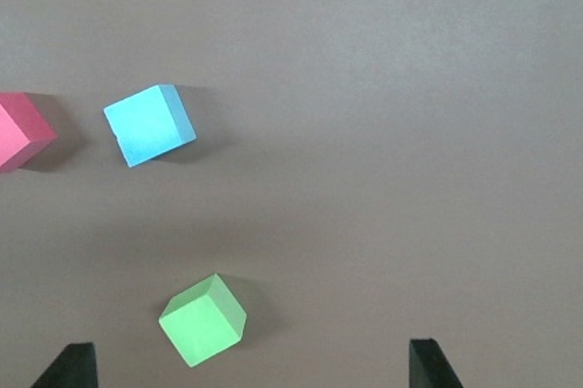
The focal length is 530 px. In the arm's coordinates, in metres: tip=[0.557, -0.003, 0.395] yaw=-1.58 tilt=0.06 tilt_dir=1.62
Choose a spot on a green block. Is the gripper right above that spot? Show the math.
Green block: pixel (202, 320)
Spot straight below the gripper: (299, 166)
Offset right in the image: about -0.095 m
Offset up in the image: about -0.143 m
Image right, in the arm's axes = (cos(yaw), sin(yaw)) = (cos(-1.58), sin(-1.58)) = (-0.009, -1.000)
Image up, in the arm's axes = (-sin(yaw), cos(yaw)) = (1.000, -0.009)
Move = offset right * image right + offset up * image up = -0.095 * (-0.009, -1.000) + (-0.143) * (1.000, -0.009) = (-0.142, 0.096) m
Goal = tip + move = (0.557, -0.003) + (-0.142, 0.096) = (0.415, 0.093) m
Distance to move = sqrt((-0.142)^2 + 0.096^2) = 0.171 m
Lined up (within 0.02 m)? 0.171 >= 0.02, so no
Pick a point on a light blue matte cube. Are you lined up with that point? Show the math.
Light blue matte cube: pixel (151, 125)
Spot straight below the gripper: (299, 166)
Offset right in the image: about -0.135 m
Offset up in the image: about 0.048 m
Image right, in the arm's axes = (cos(yaw), sin(yaw)) = (cos(-1.58), sin(-1.58)) = (-0.009, -1.000)
Image up, in the arm's axes = (-sin(yaw), cos(yaw)) = (1.000, -0.009)
Move = offset right * image right + offset up * image up = -0.135 * (-0.009, -1.000) + 0.048 * (1.000, -0.009) = (0.049, 0.135) m
Goal = tip + move = (0.557, -0.003) + (0.049, 0.135) = (0.606, 0.132) m
Distance to move = sqrt(0.049^2 + 0.135^2) = 0.144 m
Lined up (within 0.02 m)? 0.144 >= 0.02, so no
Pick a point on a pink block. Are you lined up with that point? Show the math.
Pink block: pixel (2, 132)
Spot straight below the gripper: (299, 166)
Offset right in the image: about -0.279 m
Offset up in the image: about 0.043 m
Image right, in the arm's axes = (cos(yaw), sin(yaw)) = (cos(-1.58), sin(-1.58)) = (-0.009, -1.000)
Image up, in the arm's axes = (-sin(yaw), cos(yaw)) = (1.000, -0.009)
Move = offset right * image right + offset up * image up = -0.279 * (-0.009, -1.000) + 0.043 * (1.000, -0.009) = (0.046, 0.279) m
Goal = tip + move = (0.557, -0.003) + (0.046, 0.279) = (0.603, 0.276) m
Distance to move = sqrt(0.046^2 + 0.279^2) = 0.283 m
Lined up (within 0.02 m)? 0.283 >= 0.02, so no
